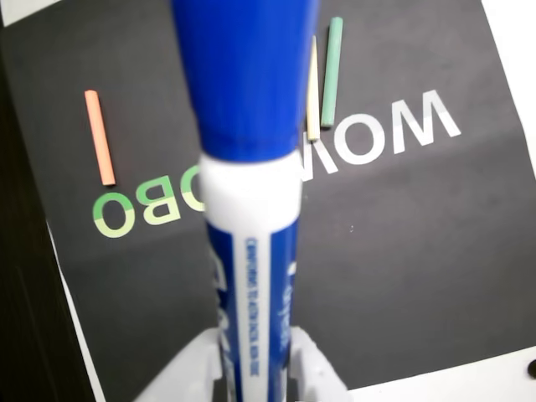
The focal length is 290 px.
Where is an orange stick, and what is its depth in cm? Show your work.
Position in the image: (92, 98)
Opposite edges: (90, 91), (109, 184)
Span in pixels = √((109 - 90)² + (184 - 91)²) = 95 px
Actual span ≈ 8.0 cm
Distance from the camera = focal length × actual span / span in pixels = 290 × 8.0 / 95 = 24.4 cm
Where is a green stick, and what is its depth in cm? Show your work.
Position in the image: (336, 27)
Opposite edges: (327, 127), (336, 17)
Span in pixels = √((336 - 327)² + (127 - 17)²) = 110 px
Actual span ≈ 8.2 cm
Distance from the camera = focal length × actual span / span in pixels = 290 × 8.2 / 110 = 21.6 cm
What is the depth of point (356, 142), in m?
0.23
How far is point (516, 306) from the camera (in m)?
0.23
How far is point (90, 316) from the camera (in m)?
0.26
